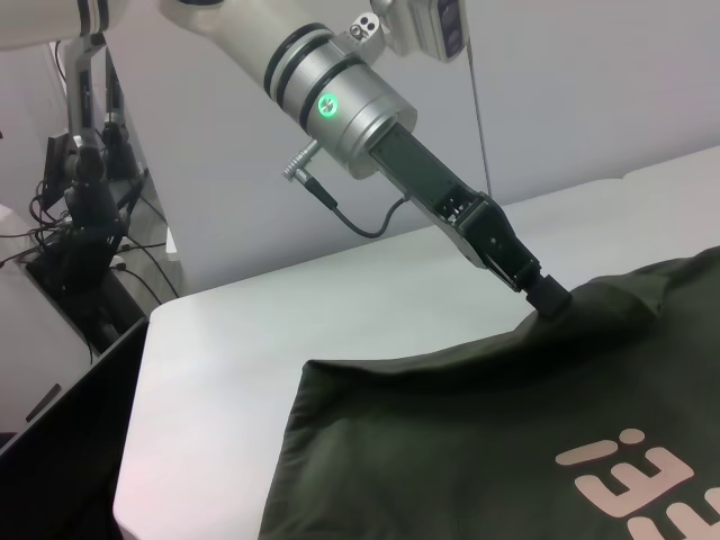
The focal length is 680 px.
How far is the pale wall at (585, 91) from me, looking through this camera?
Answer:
863 millimeters.
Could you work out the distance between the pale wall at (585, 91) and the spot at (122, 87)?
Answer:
556 millimeters.
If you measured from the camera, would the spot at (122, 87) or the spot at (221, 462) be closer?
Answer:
The spot at (221, 462).
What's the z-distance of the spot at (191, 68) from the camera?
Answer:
767 millimeters.
